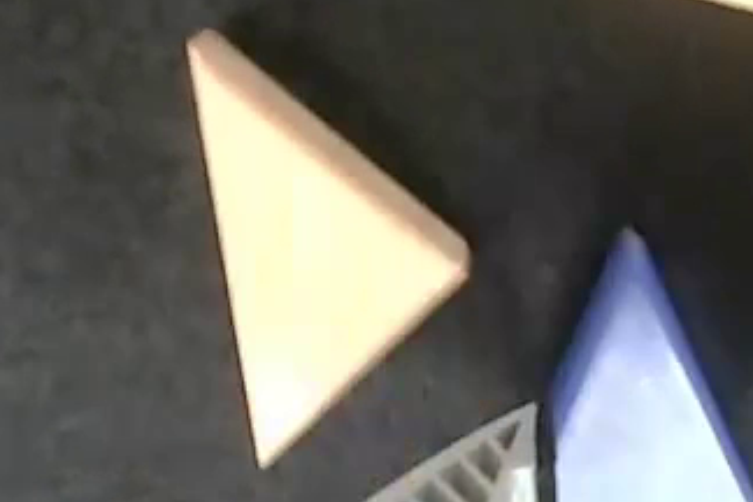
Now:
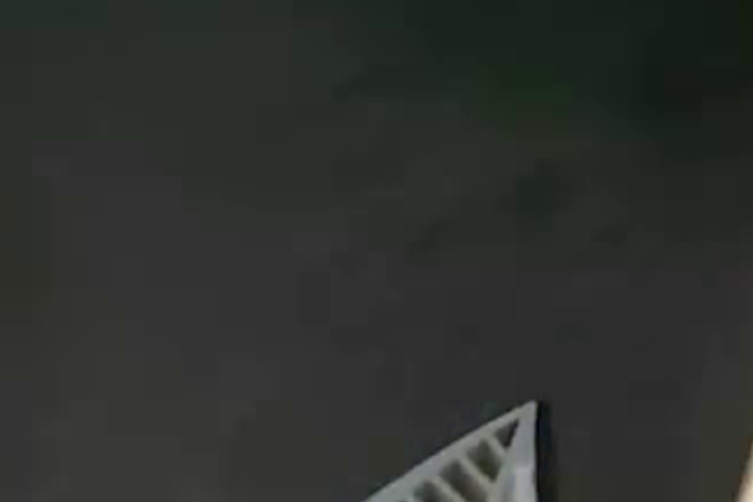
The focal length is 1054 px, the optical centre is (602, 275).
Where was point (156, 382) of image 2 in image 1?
out of view
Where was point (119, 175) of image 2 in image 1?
out of view
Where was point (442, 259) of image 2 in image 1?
out of view
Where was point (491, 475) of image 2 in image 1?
on the gripper
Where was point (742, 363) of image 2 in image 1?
out of view
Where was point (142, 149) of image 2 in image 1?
out of view
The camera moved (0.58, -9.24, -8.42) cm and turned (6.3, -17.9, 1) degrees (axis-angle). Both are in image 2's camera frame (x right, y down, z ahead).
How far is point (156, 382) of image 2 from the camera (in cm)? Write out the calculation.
Same point in image 1: out of view, so can't triangulate
Depth ≈ 18.5 cm
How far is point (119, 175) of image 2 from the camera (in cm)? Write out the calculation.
Same point in image 1: out of view, so can't triangulate
Depth ≈ 17.0 cm
